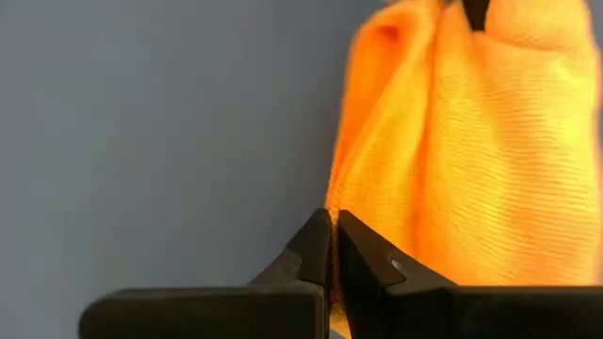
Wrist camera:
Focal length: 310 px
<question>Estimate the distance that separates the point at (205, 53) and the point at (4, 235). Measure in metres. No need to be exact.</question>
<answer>0.11 metres.</answer>
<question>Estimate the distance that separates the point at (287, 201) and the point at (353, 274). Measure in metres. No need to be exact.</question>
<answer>0.07 metres.</answer>
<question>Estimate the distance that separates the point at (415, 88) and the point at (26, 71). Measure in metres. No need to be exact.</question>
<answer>0.17 metres.</answer>
